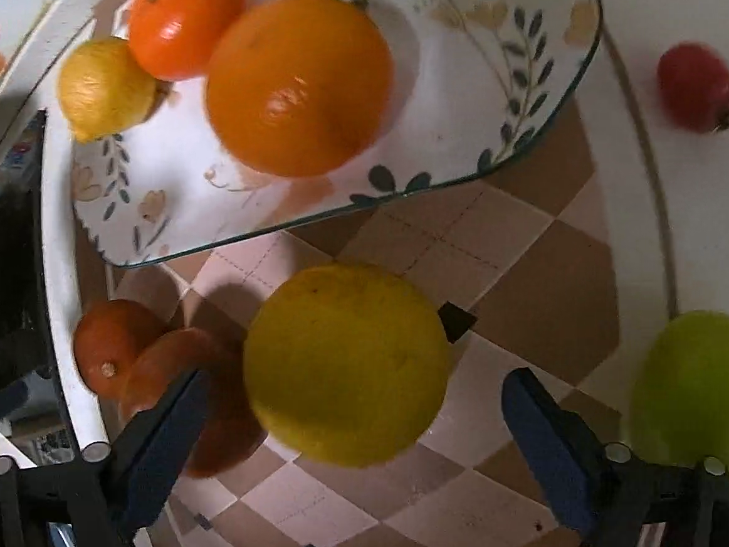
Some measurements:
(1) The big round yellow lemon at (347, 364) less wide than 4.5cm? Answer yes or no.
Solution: No
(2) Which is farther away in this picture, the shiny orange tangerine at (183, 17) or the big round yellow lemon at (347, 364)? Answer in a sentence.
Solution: Looking at the shiny orange tangerine at (183, 17) and the big round yellow lemon at (347, 364), the one further back is the shiny orange tangerine.
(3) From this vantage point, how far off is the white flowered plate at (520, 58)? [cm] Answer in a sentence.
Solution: Seen from the camera, the white flowered plate at (520, 58) lies at a depth of 10.7cm.
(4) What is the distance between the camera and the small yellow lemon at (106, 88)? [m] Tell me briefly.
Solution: The small yellow lemon at (106, 88) sits 0.141m from the camera.
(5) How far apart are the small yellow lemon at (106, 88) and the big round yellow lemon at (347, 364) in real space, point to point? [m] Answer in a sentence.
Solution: A string stretched from the small yellow lemon at (106, 88) to the big round yellow lemon at (347, 364) would measure 0.164m.
